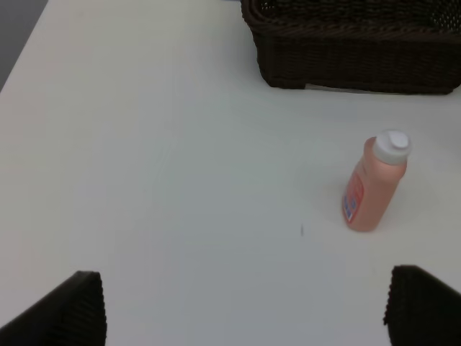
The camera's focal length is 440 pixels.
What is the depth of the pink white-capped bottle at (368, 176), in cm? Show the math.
Real span ~ 3.8 cm
Opposite edges: (353, 170), (396, 189)
Span in the image = sqrt((396 - 353)**2 + (189 - 170)**2) = 47 px
Depth = focal length * real span / span in the image = 440 * 3.8 / 47 = 35.6 cm
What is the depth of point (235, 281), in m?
0.38
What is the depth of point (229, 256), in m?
0.39
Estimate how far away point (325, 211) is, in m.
0.43
